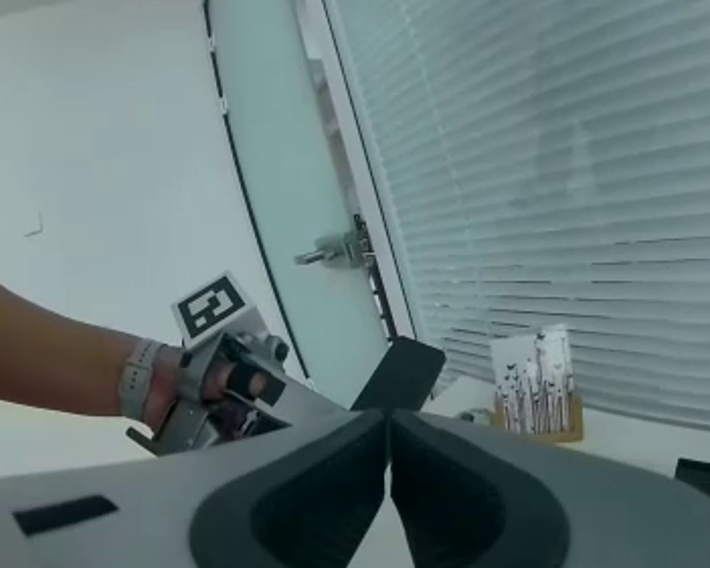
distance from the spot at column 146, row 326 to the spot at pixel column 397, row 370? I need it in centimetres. 131.9
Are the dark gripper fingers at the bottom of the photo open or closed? Closed, tips together
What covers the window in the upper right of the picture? Horizontal blinds
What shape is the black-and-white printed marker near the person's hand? The marker is square.
